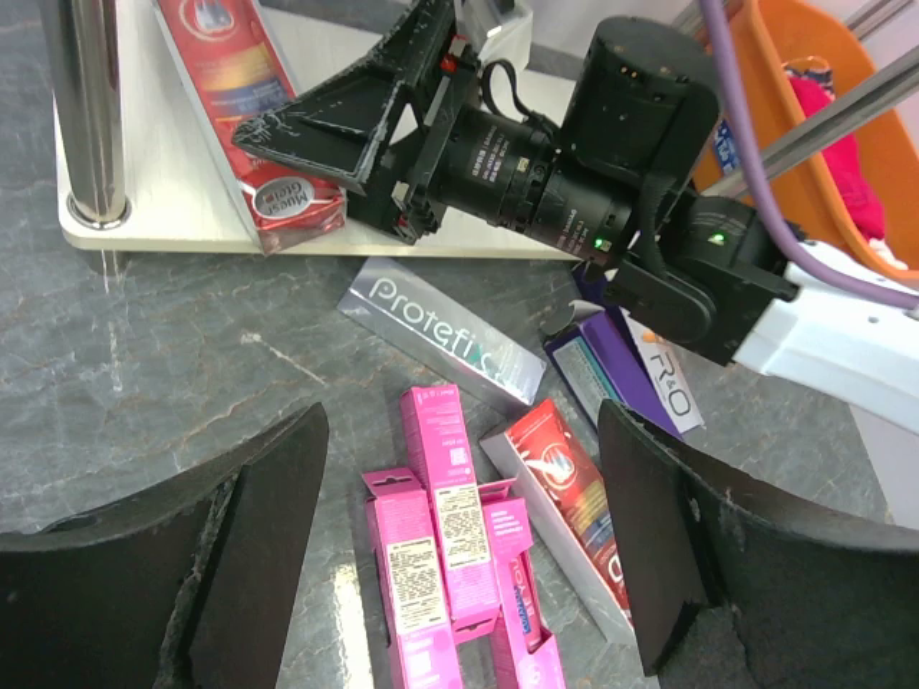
how far is the silver Protefix carton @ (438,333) in front of gripper along the direction its pointing
A. 13 cm
B. 20 cm
B. 20 cm

What's the sideways correction so the jaws line up with the silver Protefix carton?
A. 2 cm to the right
B. 2 cm to the left
B. 2 cm to the left

